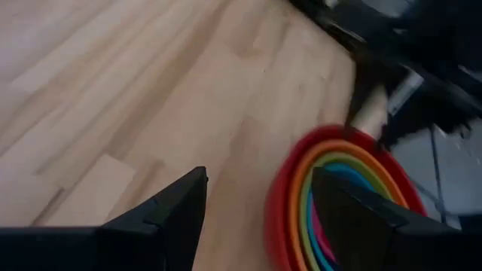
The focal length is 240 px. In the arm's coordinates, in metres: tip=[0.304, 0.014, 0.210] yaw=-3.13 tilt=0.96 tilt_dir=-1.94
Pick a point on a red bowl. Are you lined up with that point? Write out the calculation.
Red bowl: at (332, 132)
Going straight down, the gripper lands at: (164, 237)
Offset right in the image ≈ 0.175 m
Offset up in the image ≈ 0.128 m
Image right, in the arm's axes = (cos(yaw), sin(yaw)) = (cos(-3.13), sin(-3.13)) = (-1.000, -0.012)
Image up, in the arm's axes = (-sin(yaw), cos(yaw)) = (0.012, -1.000)
Move = offset right × image right + offset up × image up = 0.175 × (-1.000, -0.012) + 0.128 × (0.012, -1.000) = (-0.173, -0.130) m
New position = tip + move = (0.304, 0.014) + (-0.173, -0.130) = (0.131, -0.116) m
Distance to move = √((-0.173)² + (-0.130)²) = 0.216 m
Lined up (within 0.02 m)? 0.216 ≥ 0.02, so no
